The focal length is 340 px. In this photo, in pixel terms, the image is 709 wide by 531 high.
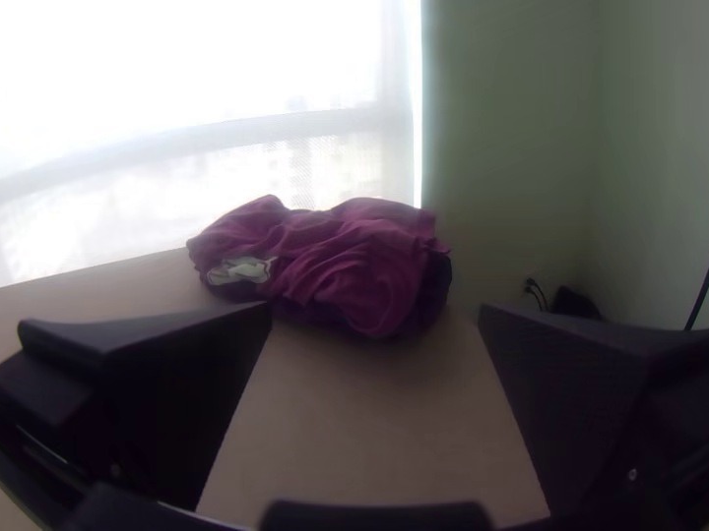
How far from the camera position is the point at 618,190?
40.78 inches

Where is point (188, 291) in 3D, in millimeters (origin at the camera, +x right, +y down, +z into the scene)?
(-209, 37, 391)

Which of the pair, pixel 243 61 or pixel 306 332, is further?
pixel 243 61

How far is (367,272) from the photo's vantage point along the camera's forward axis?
258 mm

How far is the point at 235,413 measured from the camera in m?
0.230

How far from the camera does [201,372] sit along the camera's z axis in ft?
0.229

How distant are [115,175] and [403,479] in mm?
768

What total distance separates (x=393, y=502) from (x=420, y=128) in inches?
32.02

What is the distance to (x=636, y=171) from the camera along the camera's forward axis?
0.933 m

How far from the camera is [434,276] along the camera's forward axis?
0.298 metres

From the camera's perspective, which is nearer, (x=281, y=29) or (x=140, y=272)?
(x=140, y=272)

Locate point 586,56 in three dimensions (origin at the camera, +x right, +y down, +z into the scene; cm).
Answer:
(88.6, -78.0, 88.0)

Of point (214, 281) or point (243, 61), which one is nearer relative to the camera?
point (214, 281)

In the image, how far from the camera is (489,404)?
0.223 m

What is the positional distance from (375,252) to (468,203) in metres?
0.766

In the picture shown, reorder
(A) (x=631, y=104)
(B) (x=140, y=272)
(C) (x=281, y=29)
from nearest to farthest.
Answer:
(B) (x=140, y=272), (C) (x=281, y=29), (A) (x=631, y=104)

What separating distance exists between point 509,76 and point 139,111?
99.4 cm

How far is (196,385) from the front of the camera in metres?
0.068

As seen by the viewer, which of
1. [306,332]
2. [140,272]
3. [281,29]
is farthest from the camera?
[281,29]

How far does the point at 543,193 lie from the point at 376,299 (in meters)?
1.063

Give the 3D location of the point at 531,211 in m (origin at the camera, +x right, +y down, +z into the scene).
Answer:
(0.617, -0.177, 1.059)

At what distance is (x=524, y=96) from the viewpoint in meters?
0.860

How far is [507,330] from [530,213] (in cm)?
114.5
